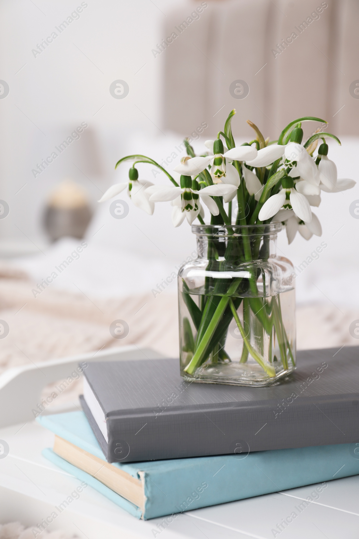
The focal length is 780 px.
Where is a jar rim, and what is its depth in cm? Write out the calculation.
Position in the image: (237, 229)
Opposite edges: (191, 230), (281, 228)
Apparent span = √((281 − 191)² + (230 − 228)²) = 90 px
Actual span ≈ 5.1 cm
Distance = focal length × actual span ÷ apparent span = 780 × 5.1 ÷ 90 = 44.2 cm
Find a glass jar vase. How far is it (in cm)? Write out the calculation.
Position in the image: (236, 308)
Opposite edges: (236, 384), (238, 226)
Apparent span = √((238 − 236)² + (384 − 226)²) = 158 px
Actual span ≈ 9.1 cm
Distance = focal length × actual span ÷ apparent span = 780 × 9.1 ÷ 158 = 44.9 cm
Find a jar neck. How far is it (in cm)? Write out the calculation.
Position in the image: (236, 241)
Opposite edges: (196, 241), (276, 241)
Apparent span = 276 − 196 = 80 px
Actual span ≈ 4.6 cm
Distance = focal length × actual span ÷ apparent span = 780 × 4.6 ÷ 80 = 44.8 cm
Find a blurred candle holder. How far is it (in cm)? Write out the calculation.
Position in the image: (67, 211)
Opposite edges: (61, 237), (73, 182)
Apparent span = √((73 − 61)² + (237 − 182)²) = 56 px
Actual span ≈ 12.5 cm
Distance = focal length × actual span ÷ apparent span = 780 × 12.5 ÷ 56 = 174.1 cm
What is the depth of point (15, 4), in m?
1.804
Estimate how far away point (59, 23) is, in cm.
172.8
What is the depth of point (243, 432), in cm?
41.8
